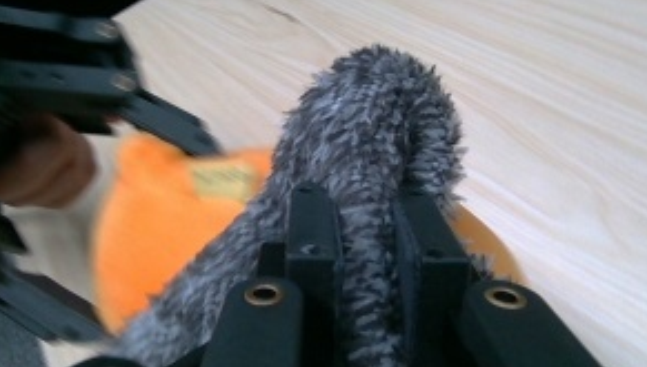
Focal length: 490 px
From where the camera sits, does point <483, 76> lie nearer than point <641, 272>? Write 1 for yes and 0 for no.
0
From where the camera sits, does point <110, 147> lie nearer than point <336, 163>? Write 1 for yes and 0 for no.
0
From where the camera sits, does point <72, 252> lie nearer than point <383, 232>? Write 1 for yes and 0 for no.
0
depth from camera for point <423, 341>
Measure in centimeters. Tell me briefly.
I'd estimate 7.4 centimeters.
